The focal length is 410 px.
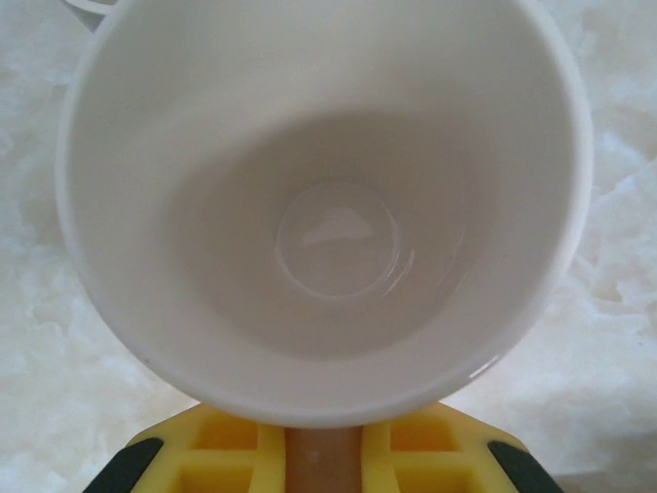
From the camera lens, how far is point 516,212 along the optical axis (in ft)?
0.23

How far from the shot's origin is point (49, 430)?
209 mm

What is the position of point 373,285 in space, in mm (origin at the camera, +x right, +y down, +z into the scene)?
(20, 14, 158)

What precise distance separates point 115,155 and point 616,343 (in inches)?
8.99

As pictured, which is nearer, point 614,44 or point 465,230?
point 465,230

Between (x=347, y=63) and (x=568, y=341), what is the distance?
0.18 meters

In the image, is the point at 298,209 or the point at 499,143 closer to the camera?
the point at 499,143

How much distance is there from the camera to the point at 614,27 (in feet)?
0.70

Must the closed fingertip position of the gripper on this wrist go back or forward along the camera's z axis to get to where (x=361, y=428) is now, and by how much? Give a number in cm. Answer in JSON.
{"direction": "back", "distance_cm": 2.3}

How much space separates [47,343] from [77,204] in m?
0.19

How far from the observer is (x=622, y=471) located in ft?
0.62

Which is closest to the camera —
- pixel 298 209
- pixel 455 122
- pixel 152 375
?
pixel 455 122

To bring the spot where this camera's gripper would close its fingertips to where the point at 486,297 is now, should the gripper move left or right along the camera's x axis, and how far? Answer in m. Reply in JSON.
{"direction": "right", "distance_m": 0.027}

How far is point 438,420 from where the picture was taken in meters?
0.07

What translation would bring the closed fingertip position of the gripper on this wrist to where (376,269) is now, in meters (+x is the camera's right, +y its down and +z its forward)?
(0.021, -0.027, 0.066)

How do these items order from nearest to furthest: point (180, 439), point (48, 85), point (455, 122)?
point (180, 439) → point (455, 122) → point (48, 85)

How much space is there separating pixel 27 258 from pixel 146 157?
191mm

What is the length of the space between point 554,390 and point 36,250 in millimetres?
281

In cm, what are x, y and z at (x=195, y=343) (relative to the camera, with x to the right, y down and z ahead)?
(-2.1, 1.5, 6.7)

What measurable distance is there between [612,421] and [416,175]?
0.552ft

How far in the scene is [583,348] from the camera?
197 millimetres

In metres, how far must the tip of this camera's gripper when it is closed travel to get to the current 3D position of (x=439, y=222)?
0.06

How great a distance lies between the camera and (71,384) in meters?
0.21

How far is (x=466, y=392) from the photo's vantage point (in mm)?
198

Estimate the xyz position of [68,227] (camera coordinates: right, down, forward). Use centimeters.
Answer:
(-3.9, -0.3, 6.2)

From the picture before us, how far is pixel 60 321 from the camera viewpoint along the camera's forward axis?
0.22 metres

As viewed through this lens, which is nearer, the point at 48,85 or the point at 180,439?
the point at 180,439
